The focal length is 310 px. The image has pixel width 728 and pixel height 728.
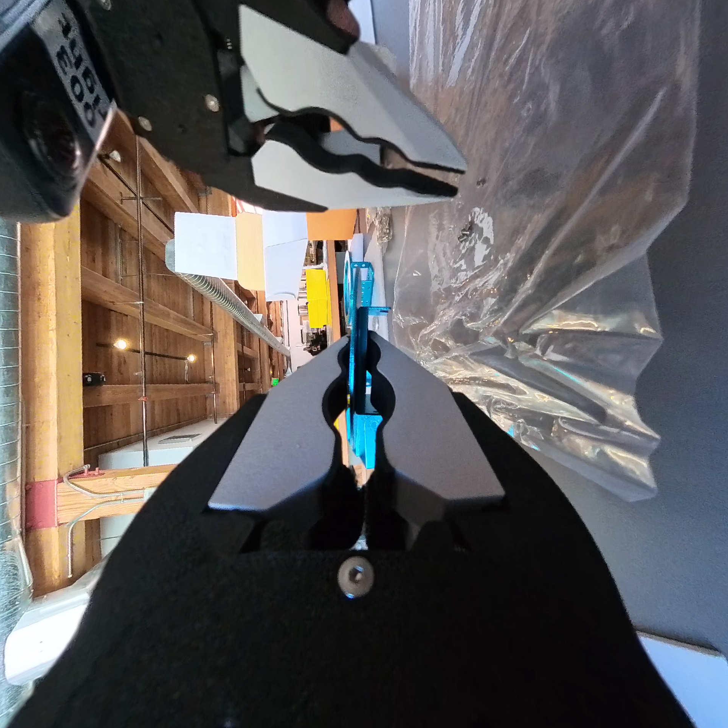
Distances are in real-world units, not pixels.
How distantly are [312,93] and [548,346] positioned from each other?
0.135m

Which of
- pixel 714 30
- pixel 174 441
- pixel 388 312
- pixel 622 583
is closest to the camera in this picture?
pixel 714 30

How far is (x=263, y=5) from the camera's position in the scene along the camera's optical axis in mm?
106

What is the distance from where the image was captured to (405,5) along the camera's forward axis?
0.232 m

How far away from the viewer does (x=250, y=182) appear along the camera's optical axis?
0.162m

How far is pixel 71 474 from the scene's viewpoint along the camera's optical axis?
2386 millimetres

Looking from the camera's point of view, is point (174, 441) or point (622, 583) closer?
point (622, 583)

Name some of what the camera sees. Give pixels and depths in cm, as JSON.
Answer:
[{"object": "blue round plate", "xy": [359, 370], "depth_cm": 11.4}, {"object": "bag", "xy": [551, 197], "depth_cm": 10.4}]

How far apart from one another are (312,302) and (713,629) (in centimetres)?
162.5

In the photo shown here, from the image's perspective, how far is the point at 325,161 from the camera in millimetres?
151

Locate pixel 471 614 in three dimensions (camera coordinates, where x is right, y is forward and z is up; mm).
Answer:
(16, 46, -37)

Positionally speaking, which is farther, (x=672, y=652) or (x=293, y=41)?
(x=293, y=41)

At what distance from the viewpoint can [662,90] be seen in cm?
7.0

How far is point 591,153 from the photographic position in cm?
8.9

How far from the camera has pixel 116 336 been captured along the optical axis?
4101mm

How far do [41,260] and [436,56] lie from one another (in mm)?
3360

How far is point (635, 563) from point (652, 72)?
123 millimetres

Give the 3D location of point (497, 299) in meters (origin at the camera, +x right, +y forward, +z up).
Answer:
(0.060, 0.136, 0.029)
